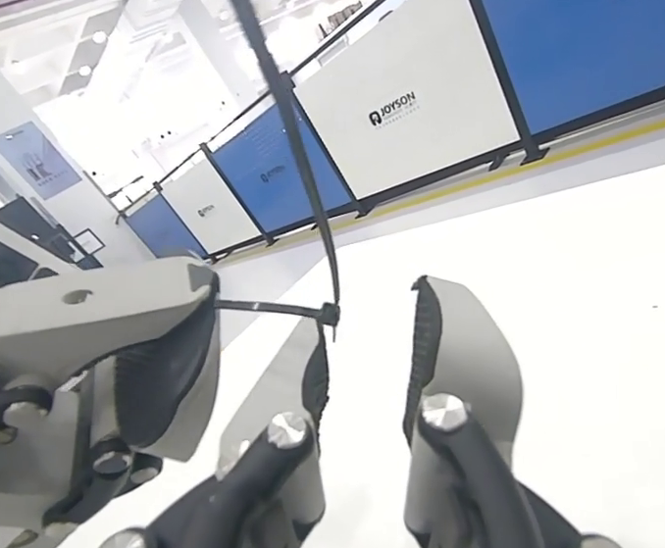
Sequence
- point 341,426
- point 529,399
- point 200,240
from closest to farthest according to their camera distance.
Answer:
point 529,399, point 341,426, point 200,240

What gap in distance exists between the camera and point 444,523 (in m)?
0.076

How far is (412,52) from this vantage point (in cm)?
249.7

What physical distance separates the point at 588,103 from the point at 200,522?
254.9 cm

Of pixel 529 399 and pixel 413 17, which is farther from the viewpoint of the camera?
pixel 413 17

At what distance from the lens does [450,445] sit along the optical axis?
0.078 m

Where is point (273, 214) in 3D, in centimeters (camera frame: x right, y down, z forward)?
(-45.9, -49.9, 397.6)

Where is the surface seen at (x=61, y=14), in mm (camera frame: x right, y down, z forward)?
(-2882, -2774, 5403)

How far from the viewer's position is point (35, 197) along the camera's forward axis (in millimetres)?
4043

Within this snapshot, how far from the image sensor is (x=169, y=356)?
134 millimetres

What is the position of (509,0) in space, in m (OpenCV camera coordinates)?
(0.821, -1.221, 2.068)

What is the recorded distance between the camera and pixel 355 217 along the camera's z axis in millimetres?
3417

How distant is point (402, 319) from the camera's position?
0.448 meters

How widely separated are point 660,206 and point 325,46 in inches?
110.68

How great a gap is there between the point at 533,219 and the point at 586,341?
21.0 centimetres

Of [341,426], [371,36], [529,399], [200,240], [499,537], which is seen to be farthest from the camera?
[200,240]

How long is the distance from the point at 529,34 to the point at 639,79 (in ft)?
1.736

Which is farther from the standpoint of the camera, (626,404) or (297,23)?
(297,23)

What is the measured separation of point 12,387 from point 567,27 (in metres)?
2.447

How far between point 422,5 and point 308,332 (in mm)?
2637

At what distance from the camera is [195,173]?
4.130 meters

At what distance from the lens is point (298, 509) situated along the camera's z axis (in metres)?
0.083

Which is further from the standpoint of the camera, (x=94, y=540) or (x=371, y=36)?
(x=371, y=36)
